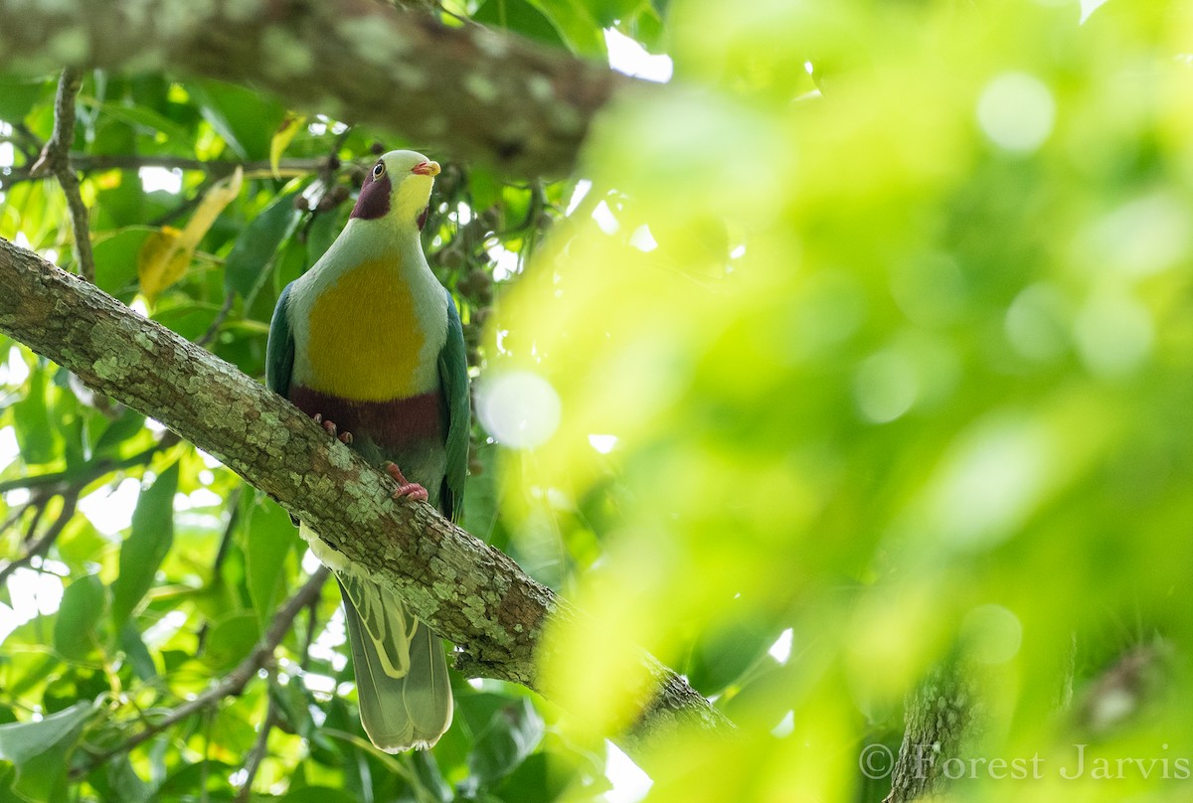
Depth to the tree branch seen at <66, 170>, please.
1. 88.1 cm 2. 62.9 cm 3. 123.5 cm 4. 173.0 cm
1
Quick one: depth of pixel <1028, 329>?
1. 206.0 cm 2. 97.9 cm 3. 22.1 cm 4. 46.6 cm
4
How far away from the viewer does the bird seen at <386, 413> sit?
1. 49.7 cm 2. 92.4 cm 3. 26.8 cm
2
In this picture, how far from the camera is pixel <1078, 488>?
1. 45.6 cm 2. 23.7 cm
1
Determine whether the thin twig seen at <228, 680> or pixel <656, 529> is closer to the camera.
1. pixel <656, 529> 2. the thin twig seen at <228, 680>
1
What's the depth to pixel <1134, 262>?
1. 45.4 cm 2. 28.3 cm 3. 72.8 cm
1
